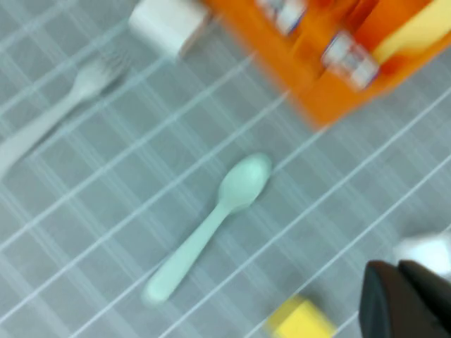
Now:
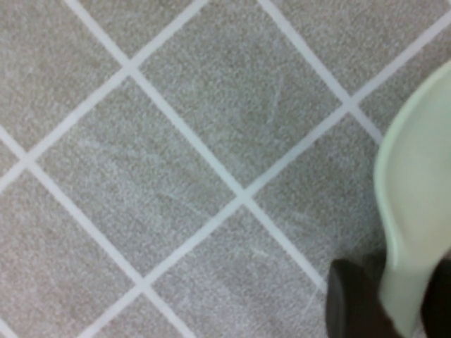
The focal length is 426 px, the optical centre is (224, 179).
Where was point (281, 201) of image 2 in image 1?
[188, 187]
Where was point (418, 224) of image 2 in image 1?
[231, 196]
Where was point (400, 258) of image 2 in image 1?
[223, 205]
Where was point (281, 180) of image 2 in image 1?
[188, 180]
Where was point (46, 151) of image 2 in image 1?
[110, 167]
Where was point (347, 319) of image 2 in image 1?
on the gripper
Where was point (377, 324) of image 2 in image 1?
on the gripper
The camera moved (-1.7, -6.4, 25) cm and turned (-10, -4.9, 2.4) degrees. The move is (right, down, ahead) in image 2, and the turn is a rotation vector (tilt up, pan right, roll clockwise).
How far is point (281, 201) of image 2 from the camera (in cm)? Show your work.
Match in image 1: (188, 187)
Lens distortion: small
Without the rotation = (188, 187) rotated by (10, 4.9, -2.4) degrees = (223, 113)
Parallax in y = 113 − 201 = -88 px
Pixels from centre = 113 − 179 = -66 px
Depth = (focal length × move down − pixels from centre × move ahead) / parallax = (426 × (-6.4) − (-66) × 25) / (-88) = (-2726.4 − (-1650)) / (-88) = -1076.4 / (-88) = 12.2 cm
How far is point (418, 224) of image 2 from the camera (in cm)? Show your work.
Match in image 1: (231, 196)
Lens distortion: small
Without the rotation = (231, 196) rotated by (10, 4.9, -2.4) degrees = (267, 120)
Parallax in x = 267 − 418 = -151 px
Pixels from centre = 267 − 224 = 43 px
Depth = (focal length × move right − pixels from centre × move ahead) / parallax = (426 × (-1.7) − 43 × 25) / (-151) = (-724.2 − 1075) / (-151) = -1799.2 / (-151) = 11.9 cm
